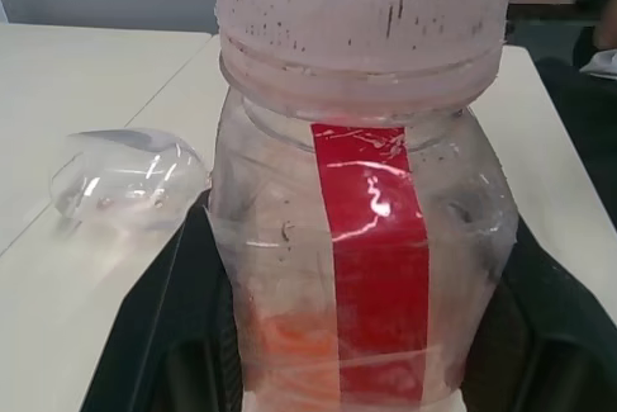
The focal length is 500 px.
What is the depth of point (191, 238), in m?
0.070
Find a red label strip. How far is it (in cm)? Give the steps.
Position in the image: (368, 188)
Endpoints: (335, 289), (429, 281)
Size in the image = sqrt((429 - 335)**2 + (289 - 281)**2) = 94 px
Actual size ~ 1.1 cm
Distance from the camera = focal length * actual size / size in the image = 500 * 1.1 / 94 = 5.9 cm
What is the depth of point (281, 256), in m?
0.061
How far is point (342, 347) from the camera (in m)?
0.064
